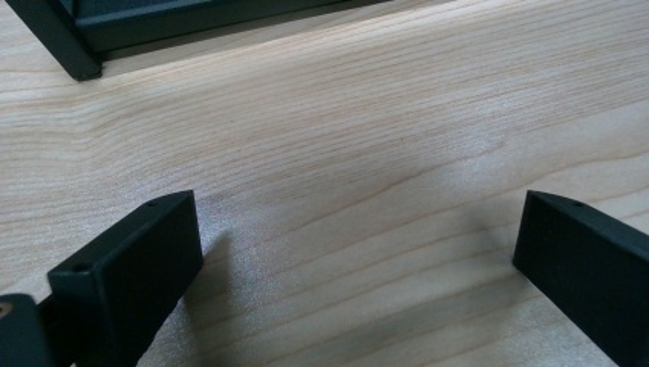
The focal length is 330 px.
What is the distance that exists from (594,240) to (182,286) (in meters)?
0.085

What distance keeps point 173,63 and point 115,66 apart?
2.1 cm

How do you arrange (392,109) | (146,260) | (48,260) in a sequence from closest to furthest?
(146,260), (48,260), (392,109)

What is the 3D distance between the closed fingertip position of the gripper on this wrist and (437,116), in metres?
0.041

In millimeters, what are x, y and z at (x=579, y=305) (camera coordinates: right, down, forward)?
(52, 25, 66)

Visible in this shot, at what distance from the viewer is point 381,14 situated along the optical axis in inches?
5.29

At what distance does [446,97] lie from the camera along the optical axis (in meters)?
0.118

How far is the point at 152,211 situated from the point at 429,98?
0.095 meters

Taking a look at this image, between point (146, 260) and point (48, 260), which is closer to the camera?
point (146, 260)

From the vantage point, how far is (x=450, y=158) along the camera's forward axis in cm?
10.8

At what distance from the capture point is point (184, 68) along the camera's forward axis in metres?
0.120

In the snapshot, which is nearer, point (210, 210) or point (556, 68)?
point (210, 210)

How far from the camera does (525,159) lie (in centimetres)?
10.8

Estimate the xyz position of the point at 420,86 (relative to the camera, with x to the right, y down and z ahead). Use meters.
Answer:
(0.035, -0.035, 0.119)

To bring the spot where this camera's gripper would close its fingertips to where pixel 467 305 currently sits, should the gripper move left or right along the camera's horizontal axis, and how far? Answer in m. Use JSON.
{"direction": "right", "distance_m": 0.028}

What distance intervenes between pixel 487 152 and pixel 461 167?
11mm

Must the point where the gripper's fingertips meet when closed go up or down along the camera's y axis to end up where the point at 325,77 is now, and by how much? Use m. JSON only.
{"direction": "up", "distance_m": 0.045}

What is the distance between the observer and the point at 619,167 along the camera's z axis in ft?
0.353

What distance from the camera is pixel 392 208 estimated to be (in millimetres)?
100

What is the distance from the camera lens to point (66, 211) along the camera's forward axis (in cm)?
9.6

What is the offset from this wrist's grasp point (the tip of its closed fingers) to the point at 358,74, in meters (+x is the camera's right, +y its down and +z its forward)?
(0.002, -0.046, 0.008)

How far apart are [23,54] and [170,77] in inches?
2.21

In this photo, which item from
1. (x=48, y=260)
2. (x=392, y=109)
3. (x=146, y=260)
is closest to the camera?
(x=146, y=260)

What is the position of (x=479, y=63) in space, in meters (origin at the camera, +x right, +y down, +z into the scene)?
(0.059, -0.045, 0.125)

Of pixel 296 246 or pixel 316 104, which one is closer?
pixel 296 246

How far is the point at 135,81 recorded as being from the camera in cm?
11.7
